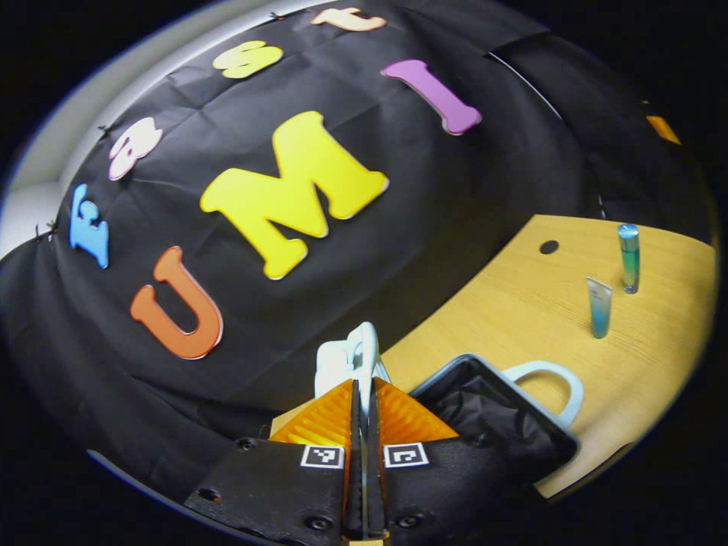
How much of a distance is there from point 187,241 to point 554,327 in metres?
0.817

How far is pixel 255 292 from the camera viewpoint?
1.748 feet

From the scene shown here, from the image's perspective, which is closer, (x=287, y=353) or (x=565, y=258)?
(x=565, y=258)

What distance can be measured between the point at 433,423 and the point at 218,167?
2.123 ft

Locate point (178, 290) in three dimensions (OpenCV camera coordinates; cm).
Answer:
(-49.4, 5.0, 50.3)

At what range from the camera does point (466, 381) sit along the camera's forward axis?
0.325 m

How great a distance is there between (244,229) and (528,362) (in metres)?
0.636

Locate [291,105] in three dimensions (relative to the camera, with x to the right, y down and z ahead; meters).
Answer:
(-0.180, -0.471, 0.440)

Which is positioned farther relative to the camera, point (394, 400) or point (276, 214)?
point (276, 214)

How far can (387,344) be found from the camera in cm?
60.6

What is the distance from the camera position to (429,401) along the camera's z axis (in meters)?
0.325

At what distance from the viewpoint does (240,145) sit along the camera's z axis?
1.476ft

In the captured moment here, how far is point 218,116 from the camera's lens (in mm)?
418

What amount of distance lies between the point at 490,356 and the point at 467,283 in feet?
0.886

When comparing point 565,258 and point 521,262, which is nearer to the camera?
point 565,258

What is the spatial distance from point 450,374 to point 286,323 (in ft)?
1.317

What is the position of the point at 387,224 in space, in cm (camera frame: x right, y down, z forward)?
(5.2, -12.3, 53.1)

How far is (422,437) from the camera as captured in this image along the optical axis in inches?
2.85

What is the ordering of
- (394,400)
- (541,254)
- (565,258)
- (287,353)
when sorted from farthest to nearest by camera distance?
(287,353)
(541,254)
(565,258)
(394,400)

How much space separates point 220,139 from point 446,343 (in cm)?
77.2

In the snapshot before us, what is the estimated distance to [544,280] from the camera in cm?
40.4

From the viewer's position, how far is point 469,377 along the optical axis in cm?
32.3

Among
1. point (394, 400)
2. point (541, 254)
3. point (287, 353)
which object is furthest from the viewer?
point (287, 353)
